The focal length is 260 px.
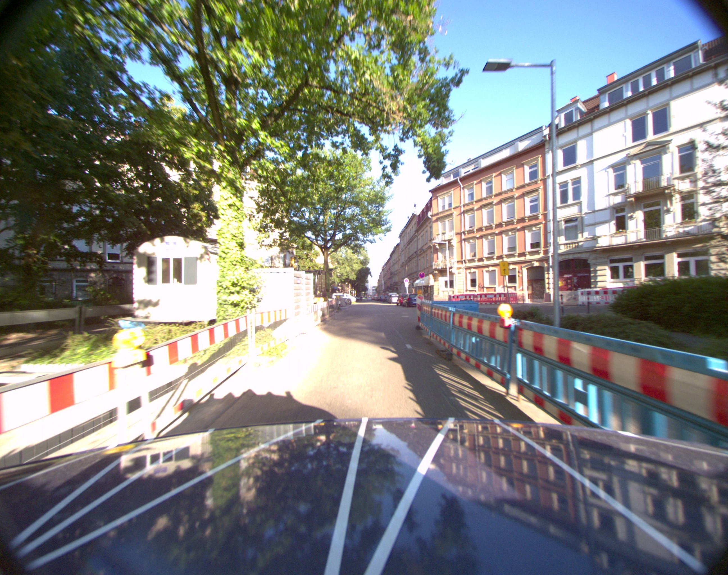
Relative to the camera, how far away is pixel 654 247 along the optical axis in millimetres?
18341

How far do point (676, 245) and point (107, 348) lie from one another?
29.9 metres

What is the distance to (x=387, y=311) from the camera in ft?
67.6

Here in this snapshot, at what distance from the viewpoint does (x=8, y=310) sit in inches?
339

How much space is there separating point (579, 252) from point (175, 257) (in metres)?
27.8

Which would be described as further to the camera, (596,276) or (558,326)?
(596,276)

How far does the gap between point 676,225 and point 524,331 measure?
764 inches

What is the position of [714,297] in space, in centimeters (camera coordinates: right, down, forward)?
(896, 19, 657)

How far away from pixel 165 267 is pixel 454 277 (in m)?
29.3

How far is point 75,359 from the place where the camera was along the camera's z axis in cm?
524

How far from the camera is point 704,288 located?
7105 mm

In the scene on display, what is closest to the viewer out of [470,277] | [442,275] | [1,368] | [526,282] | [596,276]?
[1,368]

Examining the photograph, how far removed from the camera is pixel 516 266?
26.1 m

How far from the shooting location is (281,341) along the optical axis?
754 centimetres

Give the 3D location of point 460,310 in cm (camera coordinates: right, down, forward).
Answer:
(364, 76, 982)

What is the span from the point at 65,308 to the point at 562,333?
15903 millimetres

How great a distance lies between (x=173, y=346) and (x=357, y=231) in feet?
47.4

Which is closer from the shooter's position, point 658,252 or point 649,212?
point 658,252

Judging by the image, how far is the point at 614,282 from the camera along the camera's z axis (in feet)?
65.9

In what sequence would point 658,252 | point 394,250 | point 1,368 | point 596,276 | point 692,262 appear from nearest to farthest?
point 1,368
point 692,262
point 658,252
point 596,276
point 394,250

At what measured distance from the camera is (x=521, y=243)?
25561mm

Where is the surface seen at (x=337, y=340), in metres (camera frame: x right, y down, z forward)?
(-0.94, 1.70, 8.74)

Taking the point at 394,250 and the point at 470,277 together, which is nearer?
the point at 470,277
